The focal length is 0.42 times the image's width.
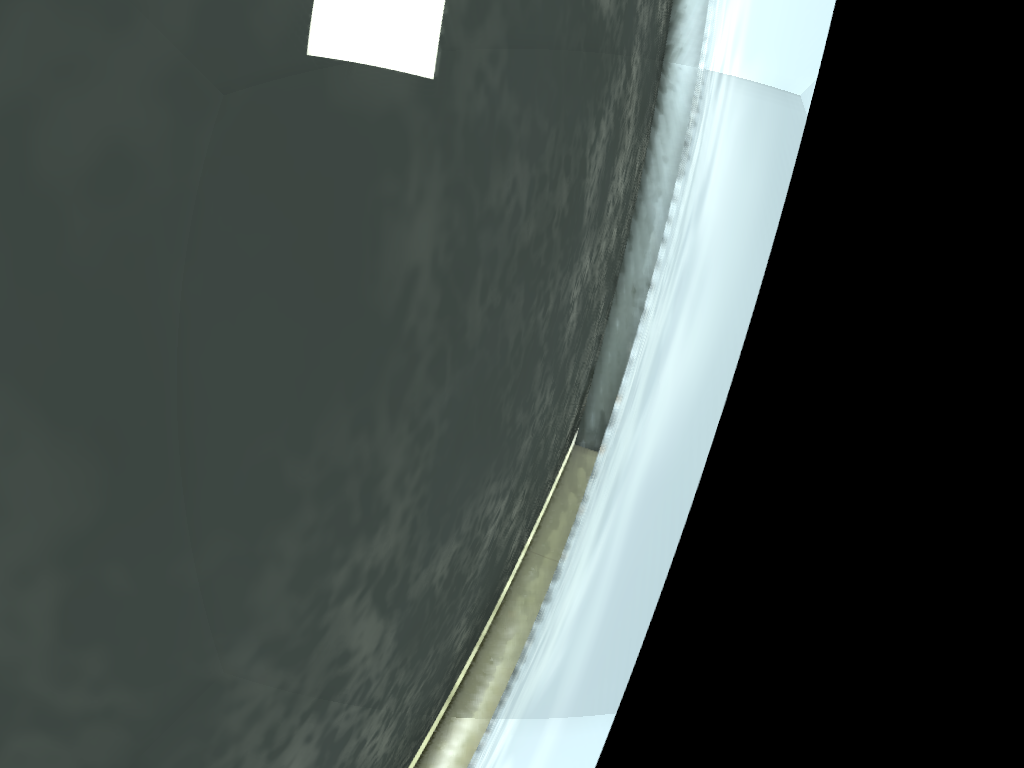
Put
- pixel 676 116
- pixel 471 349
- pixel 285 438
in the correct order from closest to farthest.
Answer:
pixel 285 438, pixel 471 349, pixel 676 116

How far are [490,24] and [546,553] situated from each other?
146.3 cm

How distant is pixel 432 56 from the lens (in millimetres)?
153

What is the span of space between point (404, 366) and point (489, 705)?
3.659 ft

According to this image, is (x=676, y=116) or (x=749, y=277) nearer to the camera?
(x=749, y=277)

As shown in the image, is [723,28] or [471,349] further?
[471,349]

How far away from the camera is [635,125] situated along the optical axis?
830mm

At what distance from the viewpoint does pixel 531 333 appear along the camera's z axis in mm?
496

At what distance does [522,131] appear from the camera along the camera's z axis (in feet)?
0.91

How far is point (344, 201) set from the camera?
145 mm

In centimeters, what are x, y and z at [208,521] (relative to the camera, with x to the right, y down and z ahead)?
(-11.0, 5.0, 12.1)

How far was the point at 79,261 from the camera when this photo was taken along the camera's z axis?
59mm

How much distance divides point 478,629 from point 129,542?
1005 mm

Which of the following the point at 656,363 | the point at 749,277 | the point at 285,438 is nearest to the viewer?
the point at 749,277

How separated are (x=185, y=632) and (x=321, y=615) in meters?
0.11

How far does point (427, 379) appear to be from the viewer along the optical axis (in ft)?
0.89

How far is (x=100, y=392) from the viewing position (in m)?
0.07

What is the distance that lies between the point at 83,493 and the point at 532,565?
4.663 feet

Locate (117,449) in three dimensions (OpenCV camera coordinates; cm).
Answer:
(-11.0, 1.8, 8.2)

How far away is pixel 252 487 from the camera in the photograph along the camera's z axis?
0.14 m

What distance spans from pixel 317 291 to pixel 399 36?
0.11 meters

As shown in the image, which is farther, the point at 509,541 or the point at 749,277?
the point at 509,541

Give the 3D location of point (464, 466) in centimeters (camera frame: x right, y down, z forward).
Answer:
(-4.6, 8.0, 40.6)
